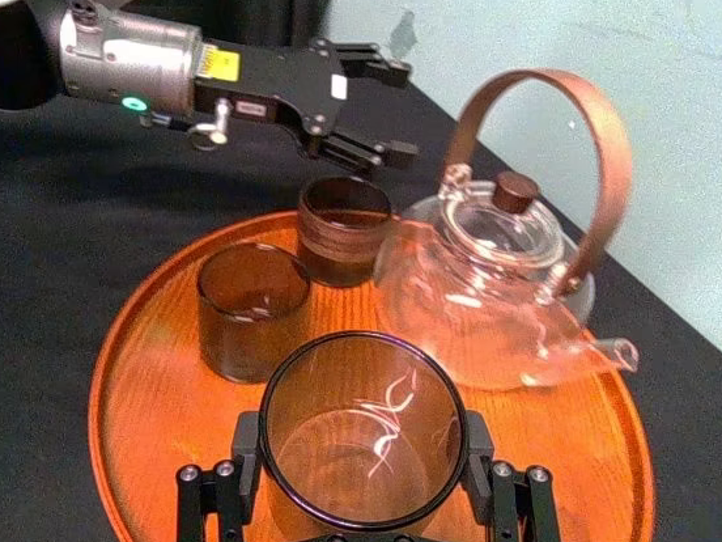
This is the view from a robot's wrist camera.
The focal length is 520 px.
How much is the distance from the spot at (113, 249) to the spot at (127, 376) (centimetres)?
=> 12.9 centimetres
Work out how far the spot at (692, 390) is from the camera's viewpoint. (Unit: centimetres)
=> 37.6 centimetres
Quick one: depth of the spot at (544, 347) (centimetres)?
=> 30.3 centimetres
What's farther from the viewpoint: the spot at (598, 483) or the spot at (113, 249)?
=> the spot at (113, 249)
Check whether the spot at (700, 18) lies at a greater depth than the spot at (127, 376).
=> yes
